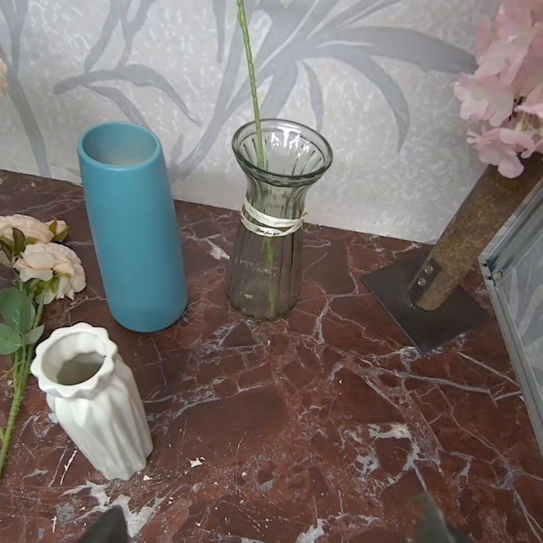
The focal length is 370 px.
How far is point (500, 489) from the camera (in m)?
0.417
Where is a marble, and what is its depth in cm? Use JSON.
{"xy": [308, 424], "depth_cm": 43.3}
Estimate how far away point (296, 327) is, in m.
0.509
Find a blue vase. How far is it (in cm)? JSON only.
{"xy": [129, 203], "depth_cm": 33.2}
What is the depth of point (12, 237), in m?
0.455
